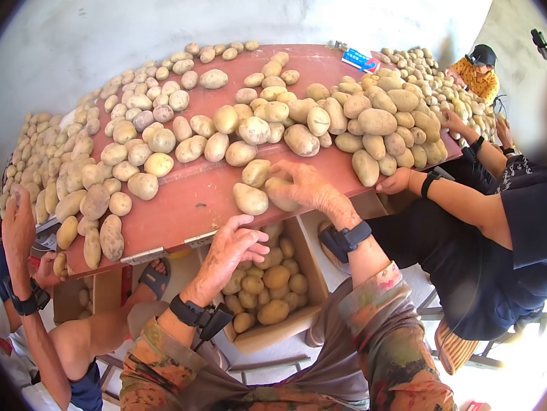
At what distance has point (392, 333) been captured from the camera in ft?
0.70

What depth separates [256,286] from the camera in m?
0.54

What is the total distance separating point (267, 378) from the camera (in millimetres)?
564

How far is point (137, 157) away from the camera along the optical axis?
375 millimetres

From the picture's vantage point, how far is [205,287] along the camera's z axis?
0.27 m

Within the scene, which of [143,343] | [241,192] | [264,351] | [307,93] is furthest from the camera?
[264,351]

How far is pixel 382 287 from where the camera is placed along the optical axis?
10.07 inches

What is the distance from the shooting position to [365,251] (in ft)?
0.92

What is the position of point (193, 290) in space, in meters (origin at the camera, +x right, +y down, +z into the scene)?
(-0.114, 0.120, 0.267)

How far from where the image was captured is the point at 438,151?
470mm

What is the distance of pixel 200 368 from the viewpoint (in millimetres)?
257

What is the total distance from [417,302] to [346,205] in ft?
2.59

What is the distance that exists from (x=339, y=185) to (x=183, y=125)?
1.265 feet

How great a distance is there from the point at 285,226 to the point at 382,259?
418 millimetres

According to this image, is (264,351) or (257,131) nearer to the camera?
(257,131)

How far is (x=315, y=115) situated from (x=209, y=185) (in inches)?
10.44

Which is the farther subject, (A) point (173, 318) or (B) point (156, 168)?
(B) point (156, 168)

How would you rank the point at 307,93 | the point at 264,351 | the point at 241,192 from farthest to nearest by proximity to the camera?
the point at 264,351 → the point at 307,93 → the point at 241,192

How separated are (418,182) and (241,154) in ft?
1.39

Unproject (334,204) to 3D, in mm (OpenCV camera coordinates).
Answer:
(90, -1, 304)

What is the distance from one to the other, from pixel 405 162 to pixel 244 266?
1.711ft

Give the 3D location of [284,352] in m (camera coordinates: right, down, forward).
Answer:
(0.037, 0.525, 0.618)

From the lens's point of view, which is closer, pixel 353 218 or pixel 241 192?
pixel 353 218
